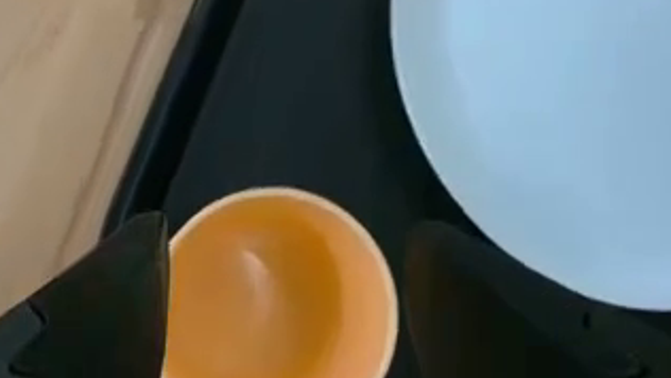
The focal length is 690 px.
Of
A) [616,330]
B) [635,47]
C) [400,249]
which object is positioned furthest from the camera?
[635,47]

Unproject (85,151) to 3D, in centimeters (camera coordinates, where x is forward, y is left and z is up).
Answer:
(33.0, 12.5, 1.8)

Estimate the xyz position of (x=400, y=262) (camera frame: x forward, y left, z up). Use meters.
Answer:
(0.373, -0.031, -0.037)

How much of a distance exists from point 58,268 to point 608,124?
30.8 cm

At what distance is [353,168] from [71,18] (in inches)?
6.60

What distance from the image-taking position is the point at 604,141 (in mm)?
410

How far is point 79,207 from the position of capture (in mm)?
327

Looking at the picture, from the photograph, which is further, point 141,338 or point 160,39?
point 160,39

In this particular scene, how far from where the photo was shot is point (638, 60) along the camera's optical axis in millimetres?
421

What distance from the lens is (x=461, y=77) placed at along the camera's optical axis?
0.39m

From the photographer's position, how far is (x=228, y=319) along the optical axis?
0.33 metres

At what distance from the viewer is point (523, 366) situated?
7.8 centimetres

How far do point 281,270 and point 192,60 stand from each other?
113 millimetres

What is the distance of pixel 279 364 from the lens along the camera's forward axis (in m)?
0.32

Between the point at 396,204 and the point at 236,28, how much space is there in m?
0.13

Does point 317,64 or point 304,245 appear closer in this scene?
point 304,245

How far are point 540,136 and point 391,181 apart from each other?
3.49 inches

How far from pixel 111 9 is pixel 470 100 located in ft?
0.65

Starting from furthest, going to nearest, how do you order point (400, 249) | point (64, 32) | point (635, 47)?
point (635, 47) → point (400, 249) → point (64, 32)

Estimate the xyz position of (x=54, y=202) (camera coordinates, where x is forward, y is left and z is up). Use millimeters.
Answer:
(324, 139, -7)

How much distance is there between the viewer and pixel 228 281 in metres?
0.33

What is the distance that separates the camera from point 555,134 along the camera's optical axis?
40.1 cm
